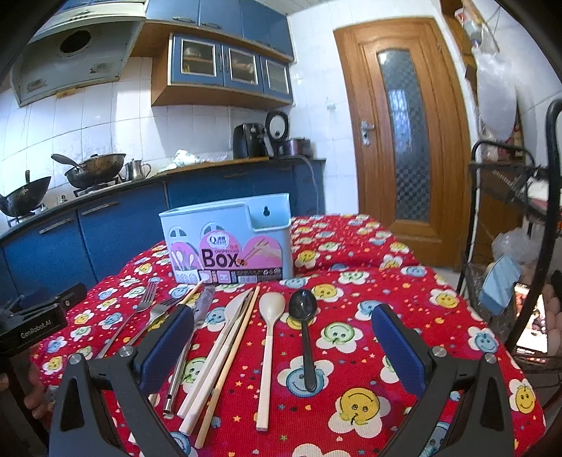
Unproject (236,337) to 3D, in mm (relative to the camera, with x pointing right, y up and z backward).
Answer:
(-41, -85, -181)

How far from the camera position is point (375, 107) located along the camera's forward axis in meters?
1.186

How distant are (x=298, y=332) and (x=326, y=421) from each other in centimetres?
9.3

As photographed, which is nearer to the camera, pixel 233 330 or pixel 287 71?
pixel 233 330

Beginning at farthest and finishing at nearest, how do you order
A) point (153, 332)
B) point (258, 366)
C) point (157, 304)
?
point (157, 304)
point (258, 366)
point (153, 332)

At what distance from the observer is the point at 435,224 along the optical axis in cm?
121.3

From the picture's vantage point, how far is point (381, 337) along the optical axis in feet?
0.296

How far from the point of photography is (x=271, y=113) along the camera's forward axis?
149.0 cm

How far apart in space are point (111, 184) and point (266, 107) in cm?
140.1

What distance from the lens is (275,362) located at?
151 mm

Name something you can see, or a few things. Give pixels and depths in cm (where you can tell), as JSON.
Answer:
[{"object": "chopstick", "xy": [232, 353], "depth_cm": 15.8}, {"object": "cream spoon", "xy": [269, 348], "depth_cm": 16.0}, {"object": "black spoon", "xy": [306, 338], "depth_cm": 16.7}, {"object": "wooden door", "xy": [407, 141], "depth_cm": 115.0}, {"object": "black metal rack", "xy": [537, 269]}]

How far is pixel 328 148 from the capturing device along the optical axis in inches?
61.14

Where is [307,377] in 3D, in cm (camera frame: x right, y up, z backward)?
(1.8, -9.3, -13.0)

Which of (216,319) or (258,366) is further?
(216,319)

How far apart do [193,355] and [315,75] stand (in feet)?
6.341

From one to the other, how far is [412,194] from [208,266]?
1447 mm

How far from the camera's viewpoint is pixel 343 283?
0.827 feet

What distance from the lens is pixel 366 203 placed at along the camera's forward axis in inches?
58.67
